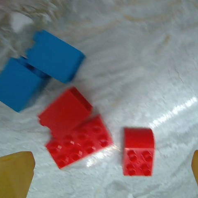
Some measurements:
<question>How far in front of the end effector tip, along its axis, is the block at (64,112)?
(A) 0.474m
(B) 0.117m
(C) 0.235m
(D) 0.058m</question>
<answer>(D)</answer>
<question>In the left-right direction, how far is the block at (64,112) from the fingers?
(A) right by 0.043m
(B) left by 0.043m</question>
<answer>(B)</answer>
